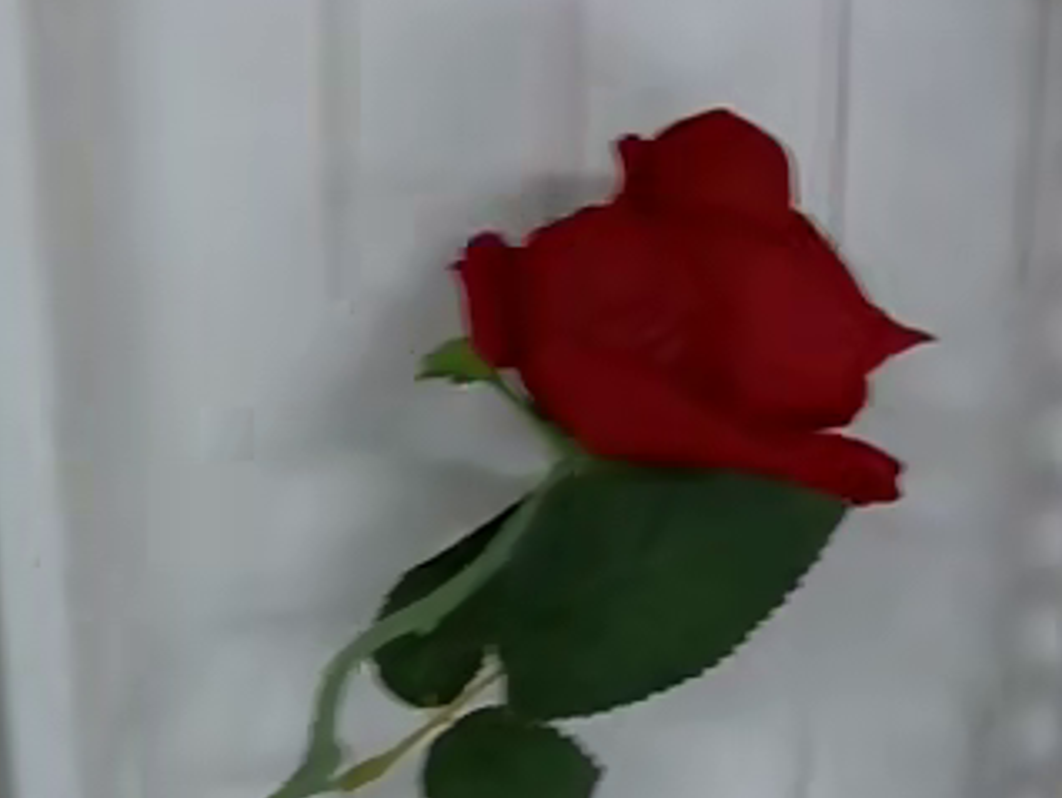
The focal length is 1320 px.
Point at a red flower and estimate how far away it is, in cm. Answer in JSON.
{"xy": [702, 308], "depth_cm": 23.0}
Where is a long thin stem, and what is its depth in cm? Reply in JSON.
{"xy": [322, 762], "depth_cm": 26.3}
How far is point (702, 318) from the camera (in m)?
0.23
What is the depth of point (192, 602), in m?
0.29
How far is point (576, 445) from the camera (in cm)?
25.0
